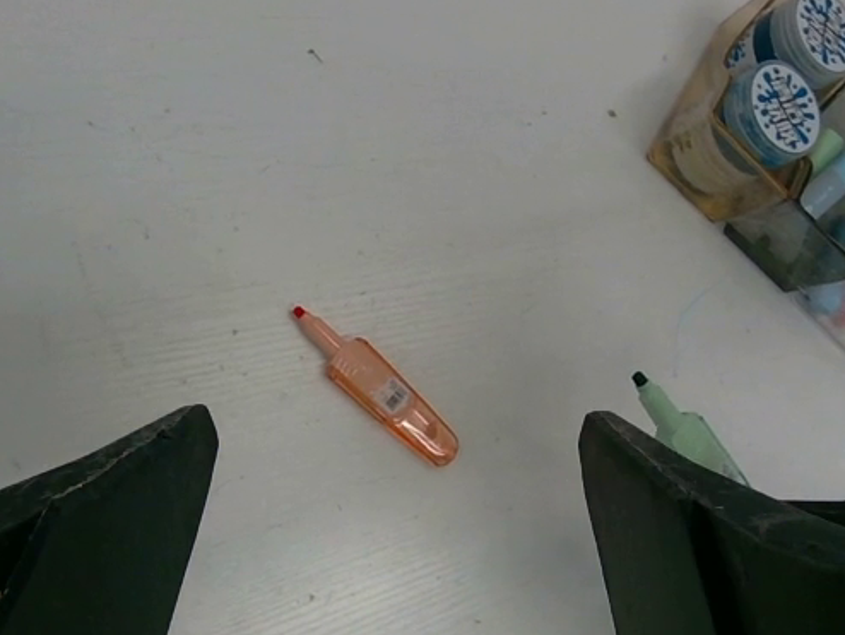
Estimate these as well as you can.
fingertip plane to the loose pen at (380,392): 12.2 centimetres
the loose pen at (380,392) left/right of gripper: left
